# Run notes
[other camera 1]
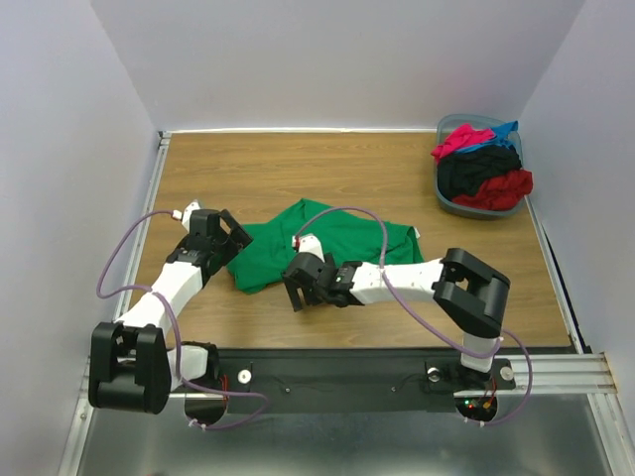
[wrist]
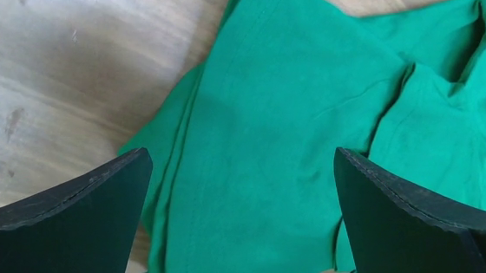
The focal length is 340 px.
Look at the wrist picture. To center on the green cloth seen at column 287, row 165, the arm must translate right.
